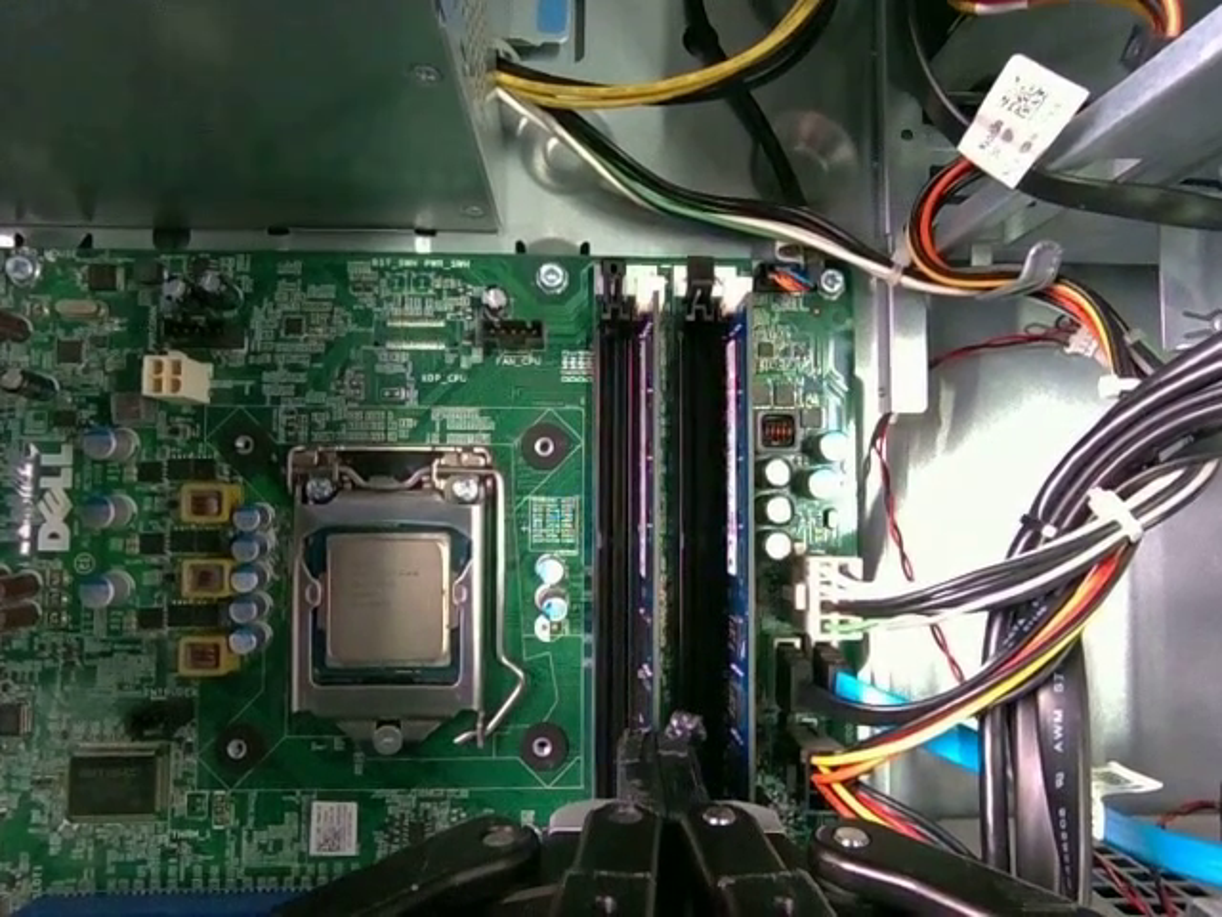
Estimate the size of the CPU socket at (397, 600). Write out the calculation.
Physical size ~ 7.2 cm
Opposite edges: (395, 448), (400, 745)
Size in the image = sqrt((400 - 395)**2 + (745 - 448)**2) = 297 px
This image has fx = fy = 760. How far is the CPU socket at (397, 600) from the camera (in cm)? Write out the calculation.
Depth = focal length * physical size / size in the image = 760 * 7.2 / 297 = 18.4 cm
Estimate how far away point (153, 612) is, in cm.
18.5
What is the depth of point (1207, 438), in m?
0.141
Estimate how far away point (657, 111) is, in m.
0.209
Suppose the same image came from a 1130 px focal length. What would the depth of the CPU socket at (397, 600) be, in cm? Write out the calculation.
Depth = focal length * physical size / size in the image = 1130 * 7.2 / 297 = 27.4 cm
